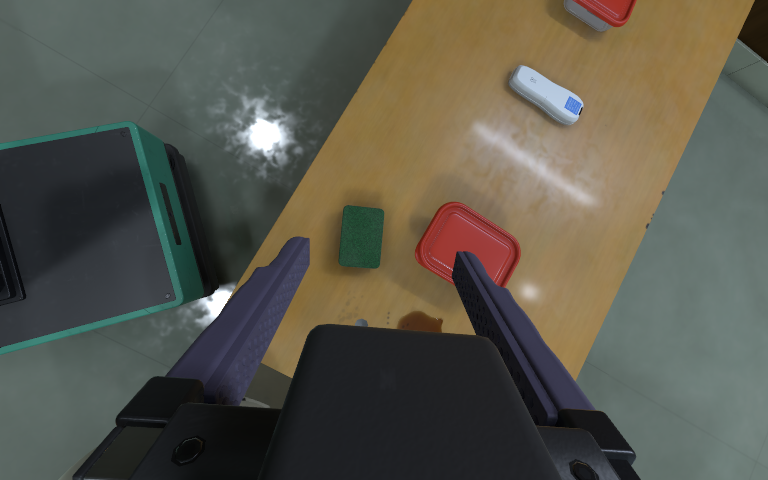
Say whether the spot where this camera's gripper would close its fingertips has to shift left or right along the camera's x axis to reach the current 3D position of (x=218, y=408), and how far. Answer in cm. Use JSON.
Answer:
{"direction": "left", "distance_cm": 3.0}

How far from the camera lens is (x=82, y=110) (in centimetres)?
81.3

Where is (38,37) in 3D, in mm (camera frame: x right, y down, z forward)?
(-927, -543, 802)

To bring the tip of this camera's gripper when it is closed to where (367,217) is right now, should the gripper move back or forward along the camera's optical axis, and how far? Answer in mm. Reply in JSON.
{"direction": "forward", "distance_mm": 297}

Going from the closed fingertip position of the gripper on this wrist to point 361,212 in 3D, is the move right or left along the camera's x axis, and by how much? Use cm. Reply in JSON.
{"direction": "left", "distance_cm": 3.4}

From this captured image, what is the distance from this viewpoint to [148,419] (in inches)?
2.40

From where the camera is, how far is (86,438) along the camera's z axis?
2.602ft

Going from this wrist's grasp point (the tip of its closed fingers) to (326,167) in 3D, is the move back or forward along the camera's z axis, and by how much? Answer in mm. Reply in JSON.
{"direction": "forward", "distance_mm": 321}

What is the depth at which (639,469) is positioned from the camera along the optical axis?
1043 millimetres

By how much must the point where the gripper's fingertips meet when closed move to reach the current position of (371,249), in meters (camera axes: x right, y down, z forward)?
(-0.019, 0.005, 0.296)

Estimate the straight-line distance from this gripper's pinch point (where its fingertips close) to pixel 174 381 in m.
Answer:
0.11

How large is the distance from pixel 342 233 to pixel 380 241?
0.06 meters

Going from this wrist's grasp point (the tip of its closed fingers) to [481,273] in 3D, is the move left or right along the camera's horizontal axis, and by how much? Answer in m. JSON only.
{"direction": "right", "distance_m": 0.047}

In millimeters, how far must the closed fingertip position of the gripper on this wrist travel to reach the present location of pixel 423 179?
370

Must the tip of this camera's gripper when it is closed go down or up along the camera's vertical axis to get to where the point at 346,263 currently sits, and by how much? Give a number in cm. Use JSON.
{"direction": "down", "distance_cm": 2.6}

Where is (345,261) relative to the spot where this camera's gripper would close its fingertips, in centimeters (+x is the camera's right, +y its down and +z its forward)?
(-5.8, 2.3, 29.0)

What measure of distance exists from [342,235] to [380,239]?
2.33 inches

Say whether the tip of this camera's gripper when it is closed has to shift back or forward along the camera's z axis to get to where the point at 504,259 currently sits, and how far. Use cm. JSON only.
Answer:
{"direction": "forward", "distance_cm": 30.7}

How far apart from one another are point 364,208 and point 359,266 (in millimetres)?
90

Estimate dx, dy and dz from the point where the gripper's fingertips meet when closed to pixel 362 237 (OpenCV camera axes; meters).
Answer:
(-0.032, -0.014, 0.295)
